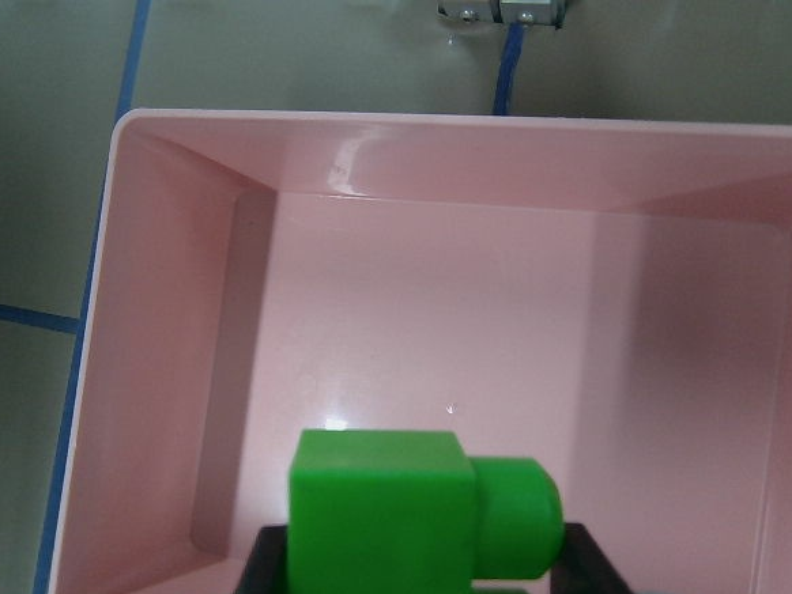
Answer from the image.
Left of the end effector or right of it, where's the box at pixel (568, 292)? Format: JSON -> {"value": "right"}
Measure the sideways offset of the green block at pixel (384, 502) from the jaws. Report lengths in centimetres. Format: JSON Positive means right. -> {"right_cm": -0.9}
In this wrist-cam shot, should you move up or down to point straight at the box? Format: JSON -> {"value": "up"}
